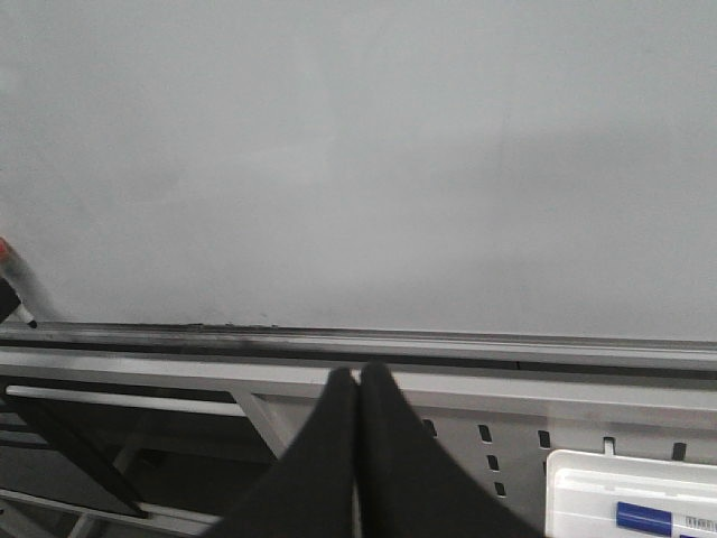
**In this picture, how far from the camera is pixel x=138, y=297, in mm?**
I'd say 374 mm.

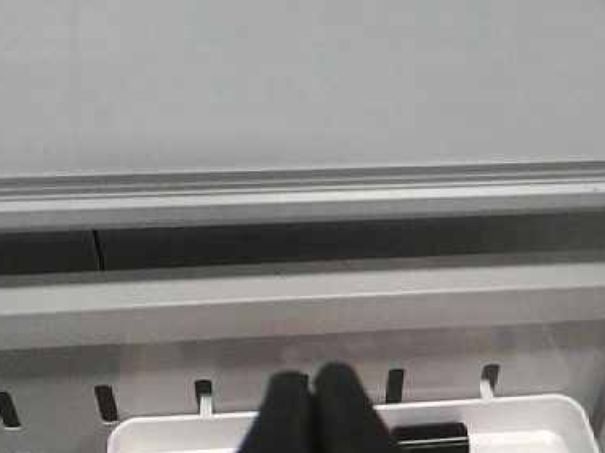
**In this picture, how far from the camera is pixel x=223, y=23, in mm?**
I'd say 219 mm.

